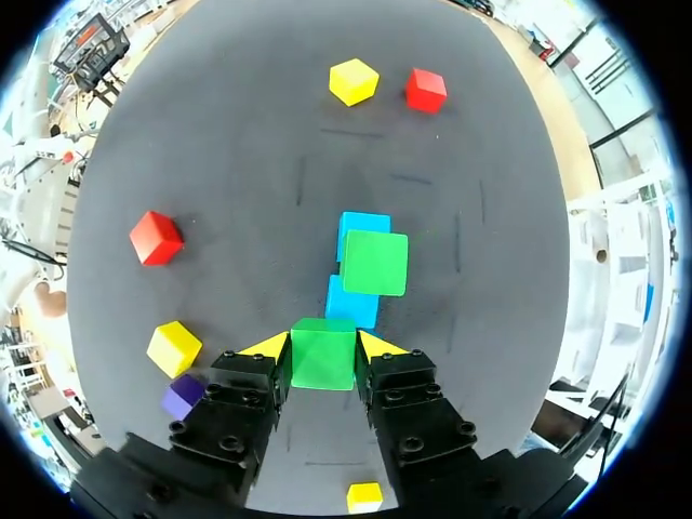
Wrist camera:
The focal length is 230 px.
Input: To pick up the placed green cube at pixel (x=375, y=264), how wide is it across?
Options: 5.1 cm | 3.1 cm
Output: 3.1 cm
